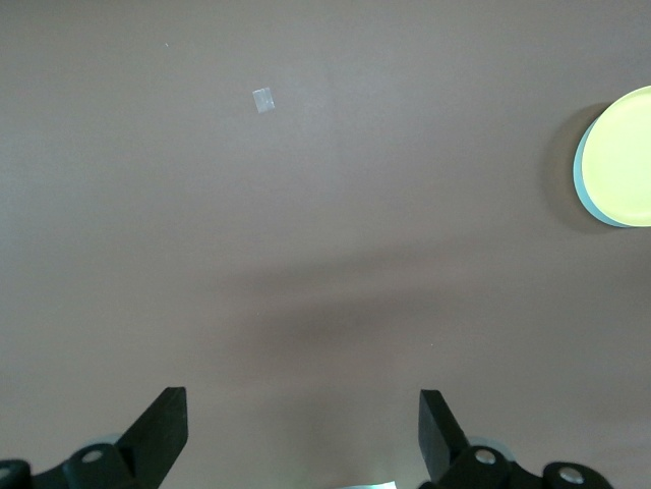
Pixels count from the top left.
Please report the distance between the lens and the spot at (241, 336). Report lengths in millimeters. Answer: around 616 mm
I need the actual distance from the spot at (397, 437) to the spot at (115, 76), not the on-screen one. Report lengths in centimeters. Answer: around 69.3 cm
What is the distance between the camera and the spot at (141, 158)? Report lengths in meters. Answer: around 0.565 m
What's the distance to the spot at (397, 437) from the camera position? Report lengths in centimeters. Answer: around 64.7 cm
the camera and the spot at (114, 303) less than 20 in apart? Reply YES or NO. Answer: NO
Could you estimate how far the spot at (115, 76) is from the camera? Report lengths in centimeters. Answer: around 54.3 cm
